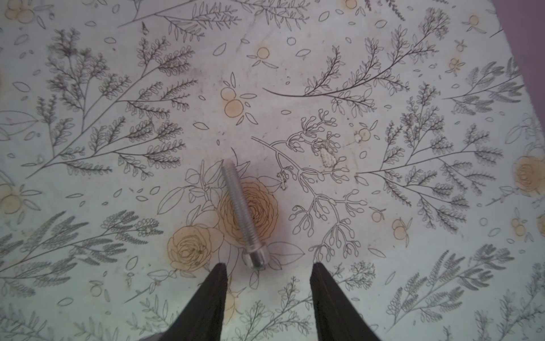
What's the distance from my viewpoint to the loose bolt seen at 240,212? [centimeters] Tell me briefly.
Roughly 11.7 cm from the viewpoint.
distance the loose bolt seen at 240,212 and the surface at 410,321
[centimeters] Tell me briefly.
roughly 13.8 cm
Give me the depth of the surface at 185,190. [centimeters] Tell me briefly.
It's 12.1 cm away.
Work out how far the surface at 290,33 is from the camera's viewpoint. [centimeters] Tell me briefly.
The depth is 13.7 cm.
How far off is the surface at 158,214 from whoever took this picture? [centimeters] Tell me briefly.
I'd say 11.8 cm.
